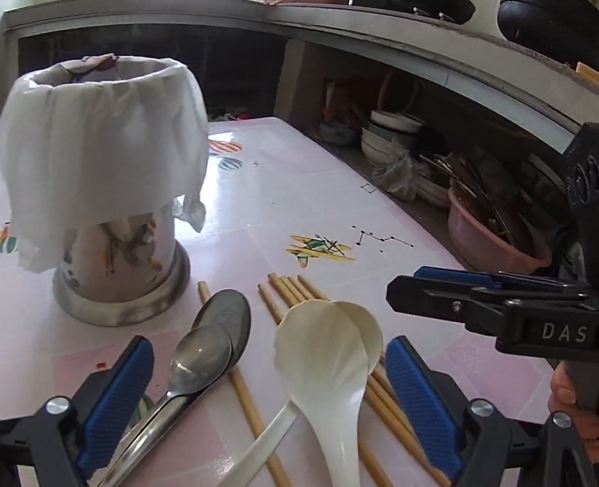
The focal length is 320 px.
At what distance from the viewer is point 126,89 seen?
120mm

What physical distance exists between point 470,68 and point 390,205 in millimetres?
269

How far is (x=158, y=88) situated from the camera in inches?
5.28

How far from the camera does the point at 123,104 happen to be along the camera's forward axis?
0.396 feet

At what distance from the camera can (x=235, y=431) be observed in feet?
0.539

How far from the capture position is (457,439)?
6.5 centimetres

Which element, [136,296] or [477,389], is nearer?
[136,296]

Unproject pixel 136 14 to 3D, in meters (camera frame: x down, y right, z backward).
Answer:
(-0.769, -0.508, -0.757)

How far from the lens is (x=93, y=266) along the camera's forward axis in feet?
0.578

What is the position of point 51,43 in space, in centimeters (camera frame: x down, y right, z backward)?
(-91.6, -105.3, -88.7)

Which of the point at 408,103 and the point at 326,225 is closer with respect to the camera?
the point at 326,225

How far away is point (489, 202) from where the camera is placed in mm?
623

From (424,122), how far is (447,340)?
108.8 centimetres

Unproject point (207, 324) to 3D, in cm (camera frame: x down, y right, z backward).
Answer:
(5.2, -5.9, -19.8)

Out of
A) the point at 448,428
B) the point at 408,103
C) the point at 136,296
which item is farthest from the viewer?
the point at 408,103

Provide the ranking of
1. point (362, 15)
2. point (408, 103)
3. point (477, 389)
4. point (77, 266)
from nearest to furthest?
point (77, 266), point (477, 389), point (362, 15), point (408, 103)

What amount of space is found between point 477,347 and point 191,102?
310 millimetres

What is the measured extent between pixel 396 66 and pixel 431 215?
0.348 meters

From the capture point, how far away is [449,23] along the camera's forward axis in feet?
1.319

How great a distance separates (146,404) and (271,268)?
0.160 metres

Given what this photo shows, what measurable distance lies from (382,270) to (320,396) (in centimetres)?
17.7

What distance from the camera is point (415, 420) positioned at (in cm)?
8.6
